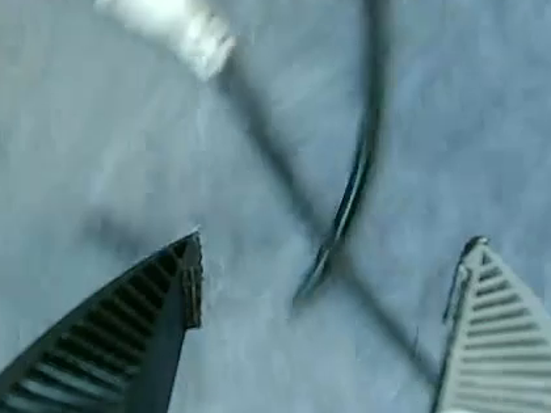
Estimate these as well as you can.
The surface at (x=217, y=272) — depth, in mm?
Roughly 196 mm from the viewpoint.
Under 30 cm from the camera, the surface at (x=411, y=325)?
yes
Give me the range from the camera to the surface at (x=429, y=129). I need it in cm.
17.4 cm from the camera.
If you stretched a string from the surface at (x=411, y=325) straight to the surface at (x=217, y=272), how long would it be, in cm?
I get 6.6 cm.
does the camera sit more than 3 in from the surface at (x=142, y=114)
yes
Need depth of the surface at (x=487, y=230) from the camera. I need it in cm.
I'd say 18.5 cm.
